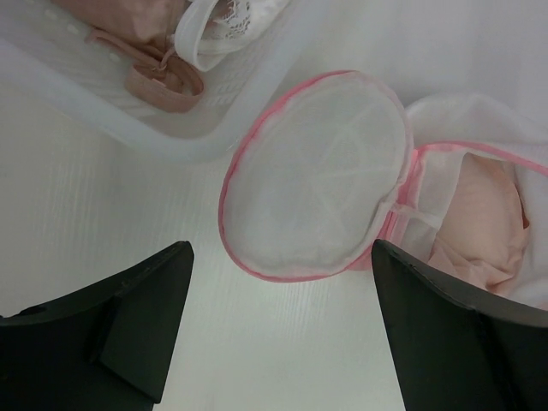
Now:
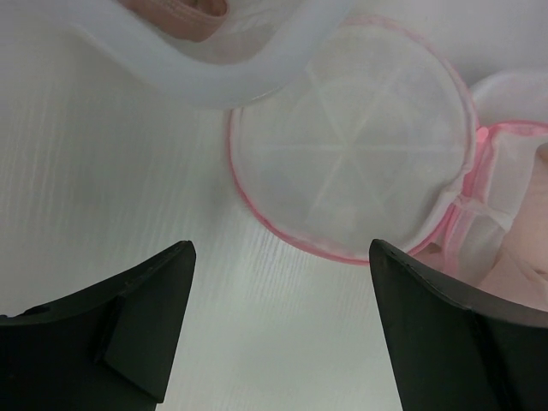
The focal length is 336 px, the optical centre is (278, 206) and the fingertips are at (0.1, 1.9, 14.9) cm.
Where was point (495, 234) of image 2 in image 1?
[428, 232]
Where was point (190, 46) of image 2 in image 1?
[178, 117]
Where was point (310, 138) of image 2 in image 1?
[285, 175]
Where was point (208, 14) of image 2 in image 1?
[189, 94]
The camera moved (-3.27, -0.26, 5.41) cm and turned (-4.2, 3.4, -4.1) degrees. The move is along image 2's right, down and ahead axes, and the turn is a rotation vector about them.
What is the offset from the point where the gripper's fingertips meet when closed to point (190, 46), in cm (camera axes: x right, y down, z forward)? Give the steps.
In image 1: (178, 117)
Lens distortion: small
With the camera's turn undone = (178, 117) rotated by (4.2, -3.4, 4.1) degrees = (161, 80)
Shift in y = 80 - 46 = 34 px
Pixels from centre = 80 - 206 = -126 px
Depth = (focal length * move down - pixels from centre * move ahead) / shift = (336 * (-0.26) - (-126) * 5.41) / 34 = (-87.36 - (-681.66)) / 34 = 594.3 / 34 = 17.5 cm
Right of the camera = (x - centre x) * depth / focal length = (190 - 278) * 17.5 / 336 = -4.6 cm
Down from the camera = (y - centre y) * depth / focal length = (46 - 206) * 17.5 / 336 = -8.3 cm
Offset = (right, down, depth) - fingertips = (-4.6, -8.3, 17.5) - (0.1, 1.9, 14.9) = (-4.7, -10.2, 2.6) cm
Between the fingers? no
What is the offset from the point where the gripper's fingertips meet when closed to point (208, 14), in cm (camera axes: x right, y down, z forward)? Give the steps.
In image 1: (189, 94)
Lens distortion: small
With the camera's turn undone = (189, 94) rotated by (4.2, -3.4, 4.1) degrees = (174, 56)
Shift in y = 56 - 14 = 42 px
Pixels from centre = 56 - 206 = -150 px
Depth = (focal length * move down - pixels from centre * move ahead) / shift = (336 * (-0.26) - (-150) * 5.41) / 42 = (-87.36 - (-811.5)) / 42 = 724.14 / 42 = 17.2 cm
Right of the camera = (x - centre x) * depth / focal length = (208 - 278) * 17.2 / 336 = -3.6 cm
Down from the camera = (y - centre y) * depth / focal length = (14 - 206) * 17.2 / 336 = -9.8 cm
Offset = (right, down, depth) - fingertips = (-3.6, -9.8, 17.2) - (0.1, 1.9, 14.9) = (-3.7, -11.7, 2.3) cm
Between the fingers? no
